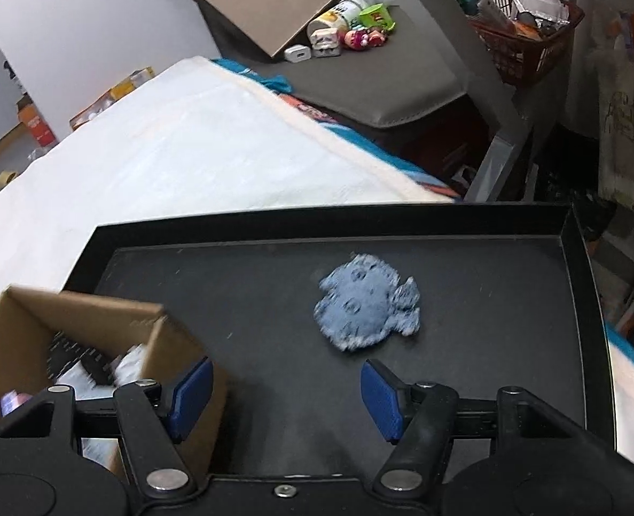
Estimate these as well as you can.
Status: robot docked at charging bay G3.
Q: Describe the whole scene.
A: A gripper with two fingers is held over a dark tray containing a fuzzy, fish-shaped item, with an open cardboard box to the left. Behind the tray are a white cloth, a dark chair seat holding small toys and other things, and a reddish-brown basket full of clutter.
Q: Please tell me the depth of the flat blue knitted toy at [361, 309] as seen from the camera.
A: 23.4 centimeters
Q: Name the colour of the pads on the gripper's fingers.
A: Dark blue
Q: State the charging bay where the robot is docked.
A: G3
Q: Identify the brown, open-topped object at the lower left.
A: It is an open cardboard box with some items inside.
